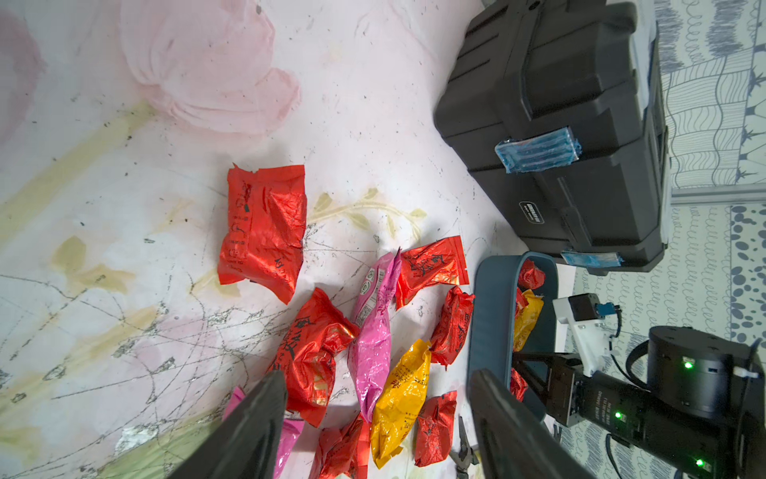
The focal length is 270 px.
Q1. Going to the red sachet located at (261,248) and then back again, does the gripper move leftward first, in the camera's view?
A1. yes

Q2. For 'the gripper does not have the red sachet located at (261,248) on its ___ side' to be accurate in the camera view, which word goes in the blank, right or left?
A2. right

